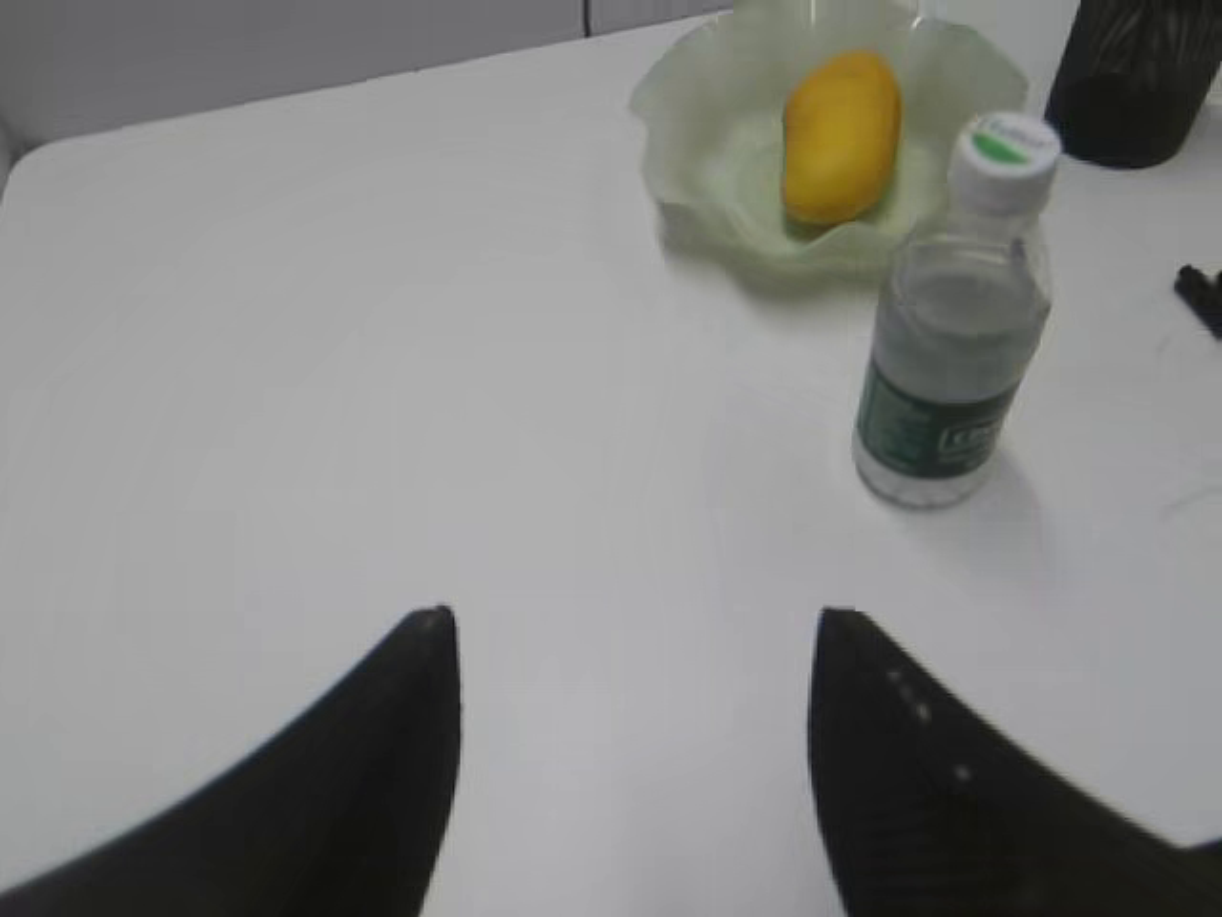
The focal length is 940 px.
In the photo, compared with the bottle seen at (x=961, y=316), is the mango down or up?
up
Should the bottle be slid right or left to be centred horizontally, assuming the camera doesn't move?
left
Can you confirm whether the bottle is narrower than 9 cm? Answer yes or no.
yes
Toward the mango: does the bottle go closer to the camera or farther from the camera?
farther
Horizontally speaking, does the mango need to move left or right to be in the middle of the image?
left
